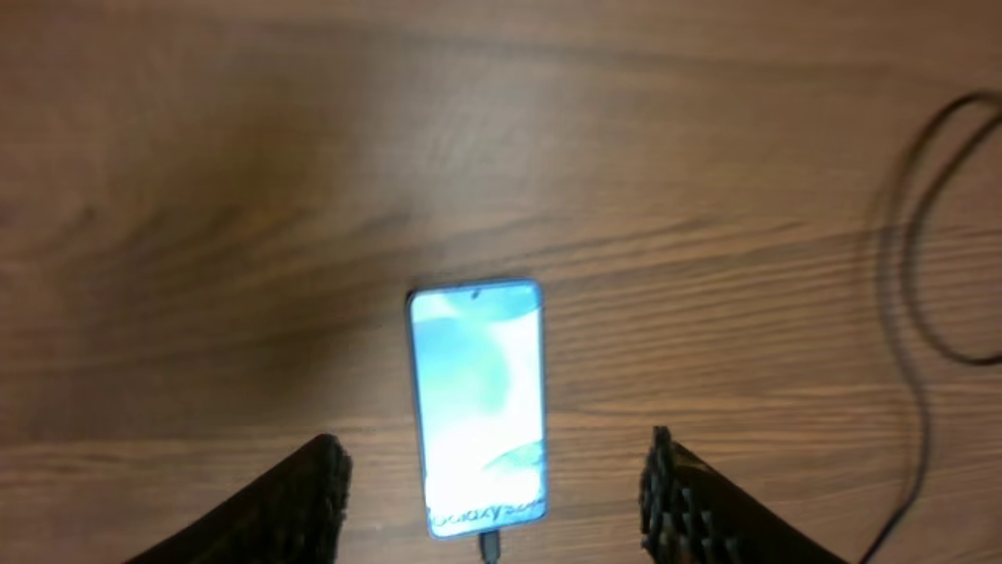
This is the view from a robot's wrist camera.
(1) Would you mind estimating how wide the phone seen at 475,320 is?
Solution: Maybe 0.075 m.
(2) please estimate depth for the phone seen at 475,320
Solution: 0.283 m from the camera.
